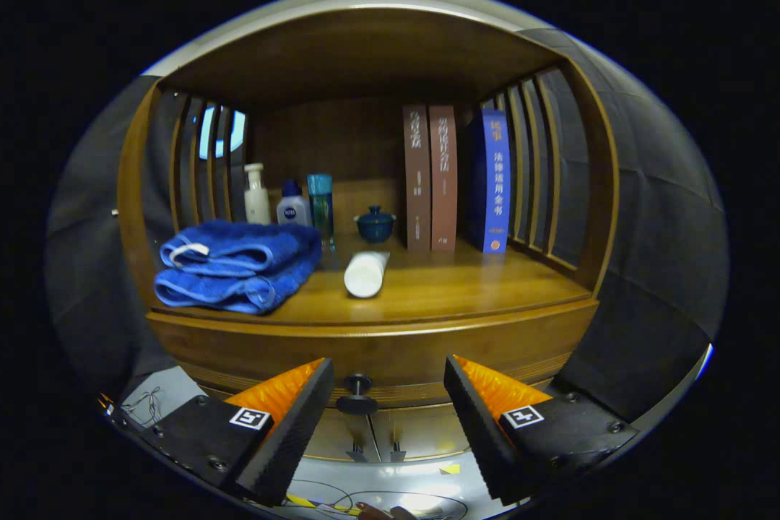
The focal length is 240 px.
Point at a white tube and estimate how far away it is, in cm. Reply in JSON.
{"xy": [363, 276], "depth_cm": 21.3}
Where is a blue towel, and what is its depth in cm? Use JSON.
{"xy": [248, 293], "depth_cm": 17.5}
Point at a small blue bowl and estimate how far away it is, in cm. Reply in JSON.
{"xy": [375, 222], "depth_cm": 38.6}
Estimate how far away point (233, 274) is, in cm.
18.6
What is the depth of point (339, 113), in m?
0.397
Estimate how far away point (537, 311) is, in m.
0.186
